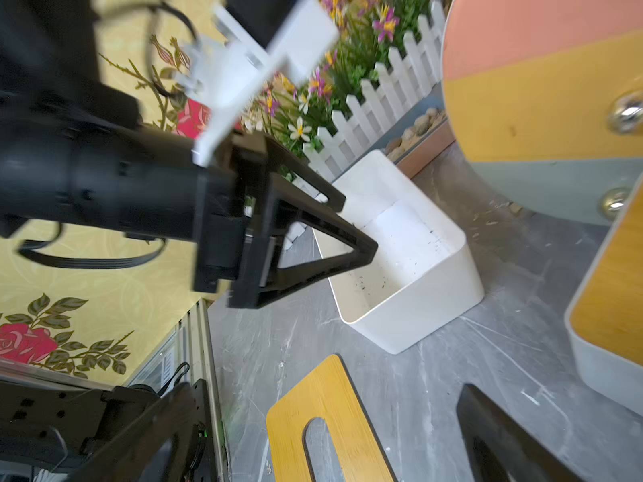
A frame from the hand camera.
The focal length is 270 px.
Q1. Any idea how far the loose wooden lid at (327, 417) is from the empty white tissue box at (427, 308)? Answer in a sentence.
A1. The empty white tissue box at (427, 308) lies at a distance from the loose wooden lid at (327, 417) of about 0.160 meters.

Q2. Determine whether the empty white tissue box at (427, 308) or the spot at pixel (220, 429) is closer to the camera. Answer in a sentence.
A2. In the depth comparison of the empty white tissue box at (427, 308) and the spot at pixel (220, 429), the closer one is the empty white tissue box at (427, 308).

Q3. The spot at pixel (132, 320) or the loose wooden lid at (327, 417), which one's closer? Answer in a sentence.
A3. From the camera's viewpoint, the closer of the loose wooden lid at (327, 417) and the spot at pixel (132, 320) is the loose wooden lid at (327, 417).

